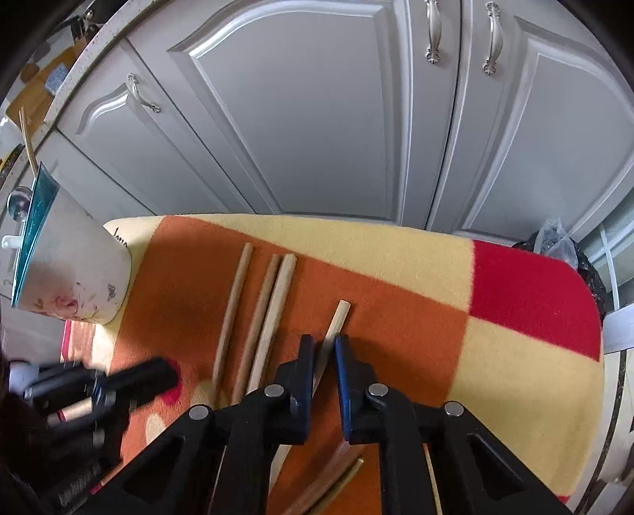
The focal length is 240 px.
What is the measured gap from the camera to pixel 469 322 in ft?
0.37

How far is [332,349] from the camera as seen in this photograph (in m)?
0.12

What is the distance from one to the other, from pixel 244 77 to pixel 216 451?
1.307 feet

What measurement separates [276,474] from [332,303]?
10.7cm

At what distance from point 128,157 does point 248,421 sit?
69.7 cm

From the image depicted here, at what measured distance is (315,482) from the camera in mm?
100

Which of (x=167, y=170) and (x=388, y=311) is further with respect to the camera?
(x=167, y=170)

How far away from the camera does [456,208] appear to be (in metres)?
0.43

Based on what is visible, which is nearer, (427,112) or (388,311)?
(388,311)

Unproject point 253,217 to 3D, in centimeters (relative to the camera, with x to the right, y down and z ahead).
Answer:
(-4.8, -4.6, 16.8)

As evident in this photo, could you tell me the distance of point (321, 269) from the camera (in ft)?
0.47

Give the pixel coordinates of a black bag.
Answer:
[593,281]

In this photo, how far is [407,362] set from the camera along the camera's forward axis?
115 mm

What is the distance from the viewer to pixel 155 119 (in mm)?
313

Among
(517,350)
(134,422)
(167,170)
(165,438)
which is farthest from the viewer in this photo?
(167,170)

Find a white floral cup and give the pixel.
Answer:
[75,277]

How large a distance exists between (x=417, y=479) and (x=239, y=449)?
0.05 metres

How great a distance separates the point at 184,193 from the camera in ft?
1.92

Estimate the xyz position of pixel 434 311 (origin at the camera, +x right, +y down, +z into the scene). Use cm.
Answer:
(6.1, 1.6, 12.0)
